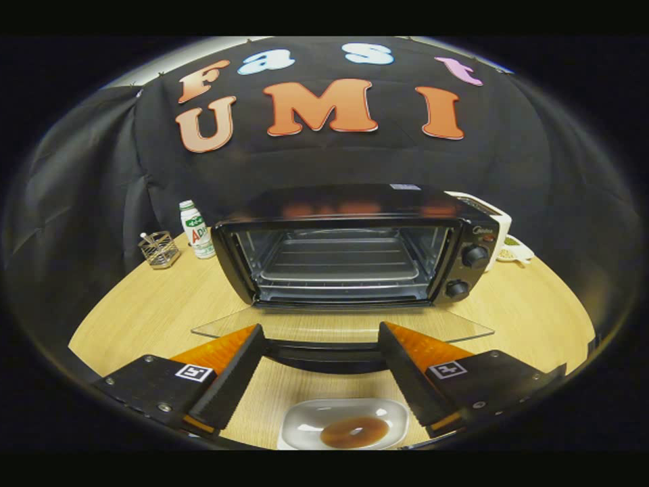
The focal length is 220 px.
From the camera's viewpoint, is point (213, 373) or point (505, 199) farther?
point (505, 199)

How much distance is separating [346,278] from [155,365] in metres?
0.275

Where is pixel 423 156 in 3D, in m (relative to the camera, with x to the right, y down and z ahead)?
(0.373, -0.379, 0.714)

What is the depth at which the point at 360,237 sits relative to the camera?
453 millimetres

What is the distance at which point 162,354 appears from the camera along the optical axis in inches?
9.42

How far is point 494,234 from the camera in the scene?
0.693 feet

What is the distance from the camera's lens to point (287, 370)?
0.235 metres

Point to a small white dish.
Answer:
(302,423)

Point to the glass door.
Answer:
(343, 325)

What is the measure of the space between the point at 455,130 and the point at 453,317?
773 mm

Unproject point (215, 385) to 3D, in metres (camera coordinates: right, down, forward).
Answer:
(-0.045, 0.067, 0.065)

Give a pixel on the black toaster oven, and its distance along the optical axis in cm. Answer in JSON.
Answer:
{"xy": [356, 250], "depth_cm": 39.9}

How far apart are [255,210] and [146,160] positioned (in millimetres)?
1129

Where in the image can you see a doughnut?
(353,431)

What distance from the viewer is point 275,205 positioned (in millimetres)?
323

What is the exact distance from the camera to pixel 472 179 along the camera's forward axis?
2.346ft

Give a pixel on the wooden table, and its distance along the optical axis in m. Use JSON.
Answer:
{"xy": [154, 311], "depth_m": 0.343}

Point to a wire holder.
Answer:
(158, 248)

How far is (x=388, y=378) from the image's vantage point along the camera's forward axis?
8.32 inches

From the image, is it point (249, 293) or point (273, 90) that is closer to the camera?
point (249, 293)

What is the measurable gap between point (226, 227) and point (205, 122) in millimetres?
859

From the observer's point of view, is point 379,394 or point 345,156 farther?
point 345,156

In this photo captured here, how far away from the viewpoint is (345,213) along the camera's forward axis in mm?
261
